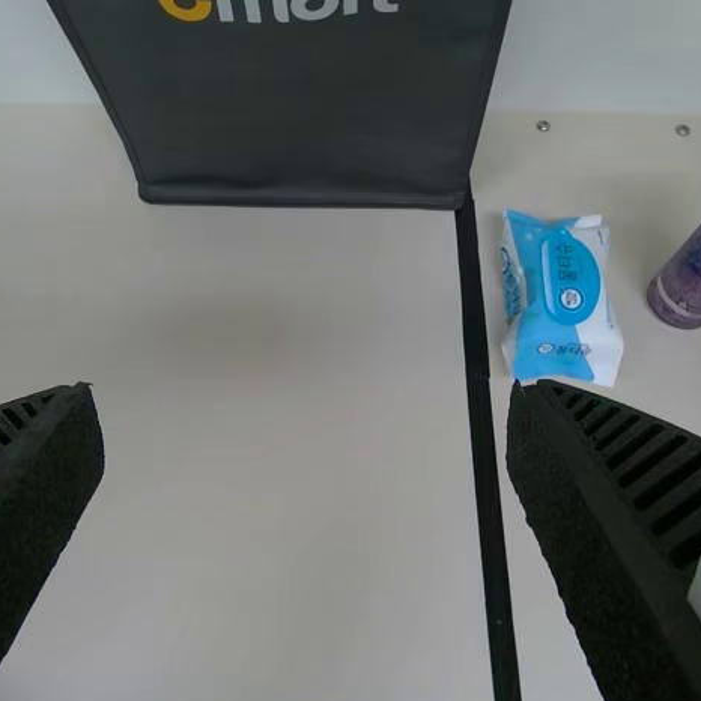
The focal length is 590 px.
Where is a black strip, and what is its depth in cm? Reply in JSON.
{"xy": [504, 662], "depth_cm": 38.6}
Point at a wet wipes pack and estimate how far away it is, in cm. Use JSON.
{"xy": [564, 331], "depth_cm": 43.5}
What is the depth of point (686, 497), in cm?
7.7
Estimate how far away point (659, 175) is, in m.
0.56
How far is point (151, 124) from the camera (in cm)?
46.4
